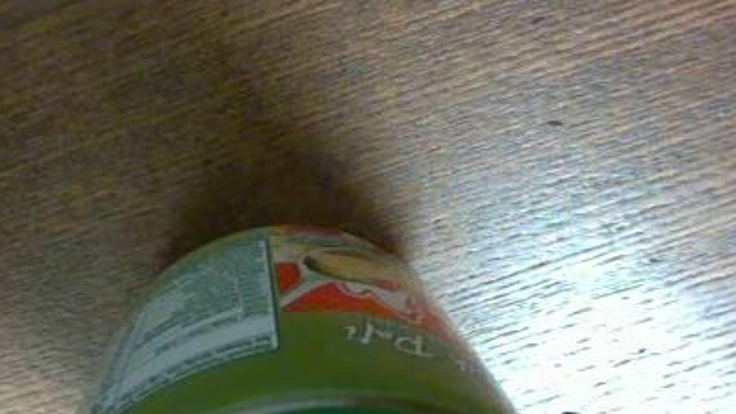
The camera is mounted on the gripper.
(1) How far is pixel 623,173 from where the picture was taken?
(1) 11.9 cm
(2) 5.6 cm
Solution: 1
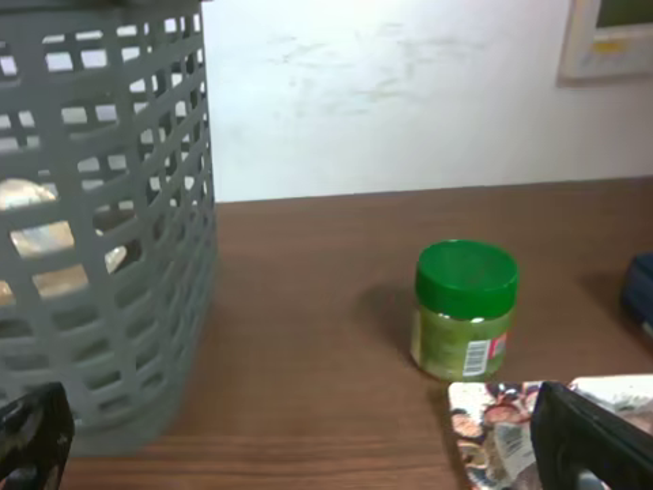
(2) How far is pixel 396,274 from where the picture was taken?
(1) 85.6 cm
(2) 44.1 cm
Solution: 2
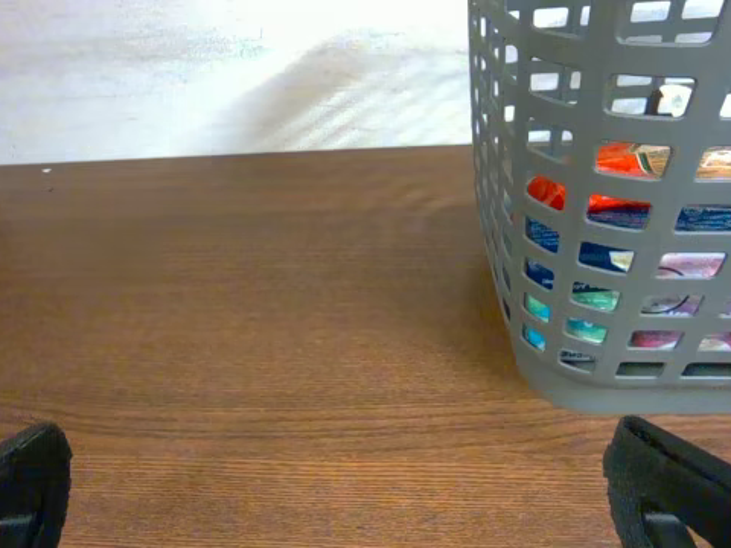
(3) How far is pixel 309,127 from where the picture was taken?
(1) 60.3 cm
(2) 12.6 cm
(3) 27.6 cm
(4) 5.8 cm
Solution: 1
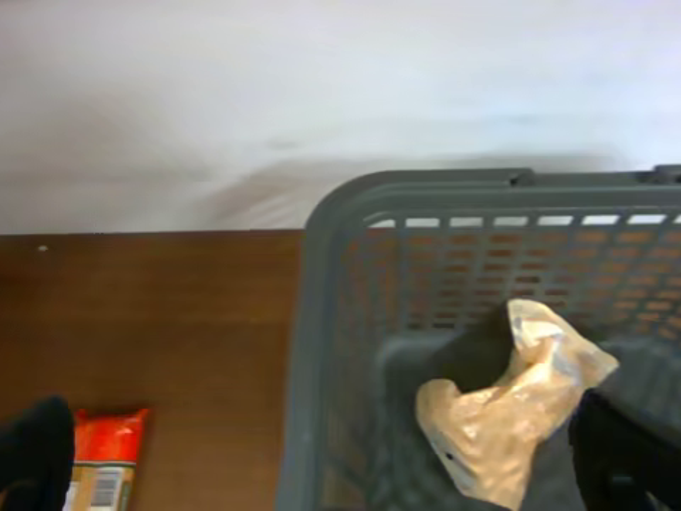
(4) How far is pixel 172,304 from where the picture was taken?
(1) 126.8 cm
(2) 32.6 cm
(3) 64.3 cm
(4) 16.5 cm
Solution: 3
